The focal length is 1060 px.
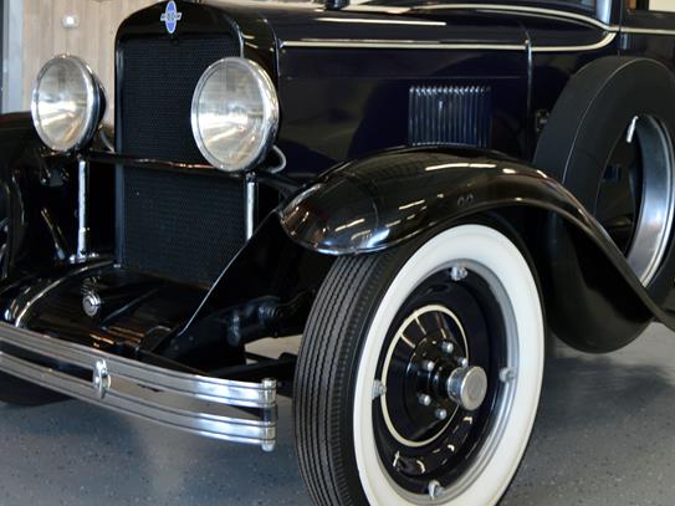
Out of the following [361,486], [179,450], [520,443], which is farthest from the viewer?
[179,450]

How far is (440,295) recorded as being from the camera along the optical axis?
7.58 feet

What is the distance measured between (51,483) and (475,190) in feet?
4.36

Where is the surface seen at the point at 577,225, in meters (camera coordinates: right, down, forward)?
(0.56, -0.06, 2.44)

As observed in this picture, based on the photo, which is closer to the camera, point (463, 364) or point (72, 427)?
point (463, 364)

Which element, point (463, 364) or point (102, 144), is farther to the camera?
point (102, 144)

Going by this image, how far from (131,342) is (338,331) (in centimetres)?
58

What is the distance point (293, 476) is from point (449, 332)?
0.70m

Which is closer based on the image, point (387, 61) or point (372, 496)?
point (372, 496)

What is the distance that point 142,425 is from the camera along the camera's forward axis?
312 centimetres

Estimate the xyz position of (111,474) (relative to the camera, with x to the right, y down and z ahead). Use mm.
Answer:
(-580, 567, 2750)

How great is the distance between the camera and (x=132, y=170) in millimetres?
2803

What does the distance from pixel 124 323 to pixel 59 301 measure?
0.66ft

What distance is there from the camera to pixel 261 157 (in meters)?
2.36

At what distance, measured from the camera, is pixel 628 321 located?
281 centimetres

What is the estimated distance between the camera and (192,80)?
2576 mm

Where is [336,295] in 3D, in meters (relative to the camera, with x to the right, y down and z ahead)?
(0.00, 0.08, 2.06)

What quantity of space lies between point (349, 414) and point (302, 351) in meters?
0.15

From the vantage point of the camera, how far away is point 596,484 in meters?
2.73

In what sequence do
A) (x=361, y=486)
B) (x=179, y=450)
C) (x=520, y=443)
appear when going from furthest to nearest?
(x=179, y=450) → (x=520, y=443) → (x=361, y=486)

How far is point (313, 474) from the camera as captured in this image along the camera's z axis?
81.2 inches

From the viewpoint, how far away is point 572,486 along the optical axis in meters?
2.71

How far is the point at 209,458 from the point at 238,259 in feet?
2.62
